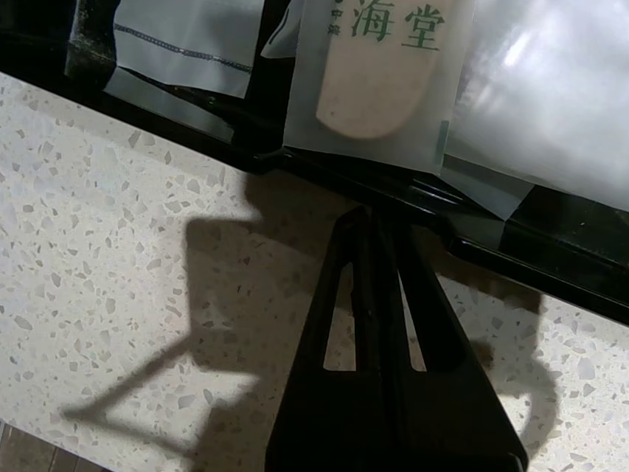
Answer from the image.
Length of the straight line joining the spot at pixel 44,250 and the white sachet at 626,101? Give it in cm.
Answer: about 17.8 cm
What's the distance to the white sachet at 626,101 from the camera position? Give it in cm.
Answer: about 9.8 cm
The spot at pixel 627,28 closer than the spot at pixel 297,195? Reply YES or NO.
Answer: YES
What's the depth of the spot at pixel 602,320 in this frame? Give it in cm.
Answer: about 14.6 cm
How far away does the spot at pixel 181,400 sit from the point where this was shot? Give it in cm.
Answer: about 17.4 cm
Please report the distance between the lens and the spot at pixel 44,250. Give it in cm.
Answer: about 17.0 cm
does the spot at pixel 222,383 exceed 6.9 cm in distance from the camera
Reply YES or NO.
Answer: YES
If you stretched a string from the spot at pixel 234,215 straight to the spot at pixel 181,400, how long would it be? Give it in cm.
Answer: about 7.2 cm
